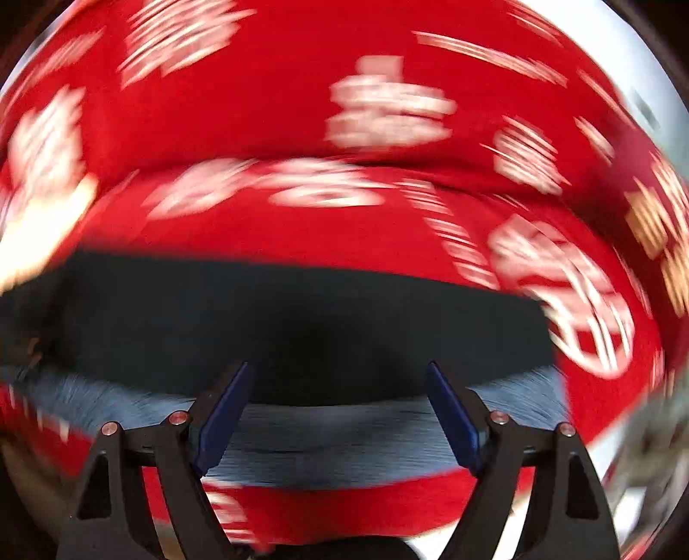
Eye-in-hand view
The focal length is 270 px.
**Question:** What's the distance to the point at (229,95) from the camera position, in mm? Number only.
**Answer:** 314

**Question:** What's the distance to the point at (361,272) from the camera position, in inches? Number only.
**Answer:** 8.0

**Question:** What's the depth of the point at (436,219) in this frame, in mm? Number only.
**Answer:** 341

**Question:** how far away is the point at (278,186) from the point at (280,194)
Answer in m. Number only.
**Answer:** 0.021

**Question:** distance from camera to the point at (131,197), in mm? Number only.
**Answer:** 283

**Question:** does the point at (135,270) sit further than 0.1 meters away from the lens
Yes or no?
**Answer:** Yes.

